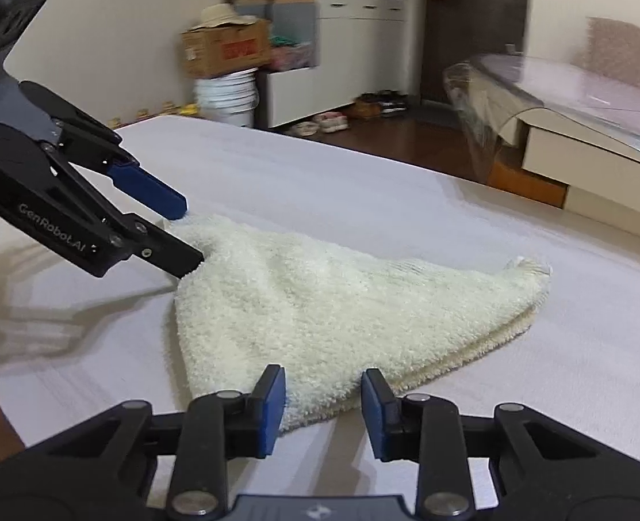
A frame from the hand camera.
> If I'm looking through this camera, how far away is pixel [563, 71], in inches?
24.0 inches.
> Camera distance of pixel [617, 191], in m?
I'd say 0.299 metres.
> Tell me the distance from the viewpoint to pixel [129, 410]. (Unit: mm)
About 83 millimetres.
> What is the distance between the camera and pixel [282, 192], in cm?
I'd estimate 35.0 centimetres.
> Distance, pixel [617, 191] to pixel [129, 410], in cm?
About 37.9 centimetres apart.
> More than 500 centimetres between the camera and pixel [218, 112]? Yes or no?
no
